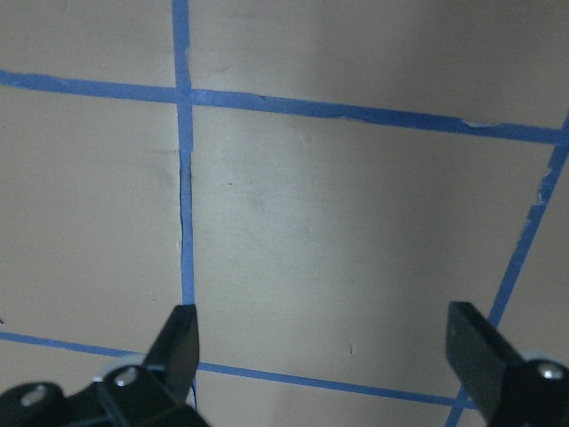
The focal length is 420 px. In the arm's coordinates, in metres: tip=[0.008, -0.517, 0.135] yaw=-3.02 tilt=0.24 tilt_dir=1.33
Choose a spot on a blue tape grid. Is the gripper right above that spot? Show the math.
Blue tape grid: pixel (180, 95)
Spot straight below the gripper: (329, 185)
Error right in the image ≈ -0.096 m
Error up in the image ≈ 0.060 m
Image right, in the arm's axes = (cos(yaw), sin(yaw)) = (cos(-3.02), sin(-3.02)) = (-0.993, -0.121)
Image up, in the arm's axes = (-sin(yaw), cos(yaw)) = (0.121, -0.993)
Move = error right * image right + error up * image up = -0.096 * (-0.993, -0.121) + 0.060 * (0.121, -0.993) = (0.103, -0.048) m
Goal = tip + move = (0.008, -0.517) + (0.103, -0.048) = (0.111, -0.565) m
Length of the move = sqrt(0.103^2 + (-0.048)^2) = 0.114 m
Lined up (within 0.02 m)? 0.114 >= 0.02, so no
